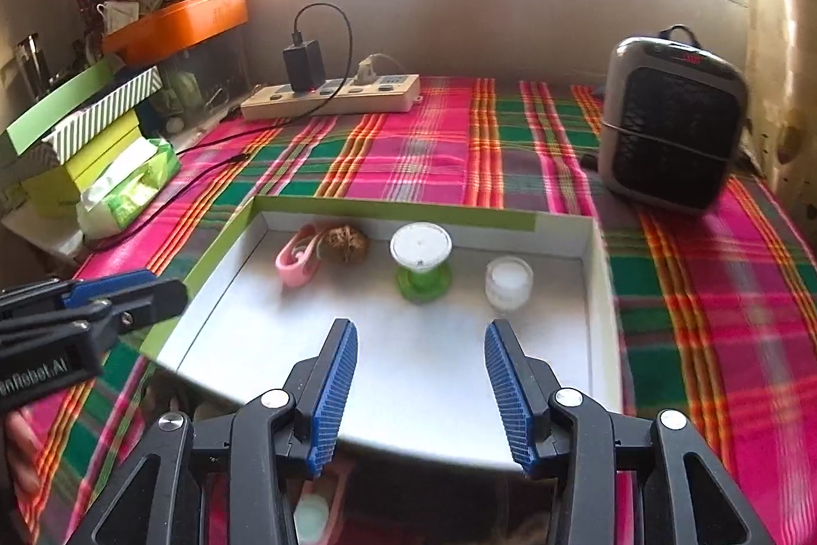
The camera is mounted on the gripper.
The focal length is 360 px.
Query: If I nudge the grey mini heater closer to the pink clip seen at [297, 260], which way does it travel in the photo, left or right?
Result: left
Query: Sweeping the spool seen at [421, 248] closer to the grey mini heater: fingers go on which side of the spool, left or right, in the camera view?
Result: left
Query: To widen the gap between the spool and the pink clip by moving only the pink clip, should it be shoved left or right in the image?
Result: left
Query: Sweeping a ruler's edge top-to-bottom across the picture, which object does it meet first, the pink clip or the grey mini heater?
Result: the grey mini heater
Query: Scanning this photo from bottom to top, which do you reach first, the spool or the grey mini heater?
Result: the spool
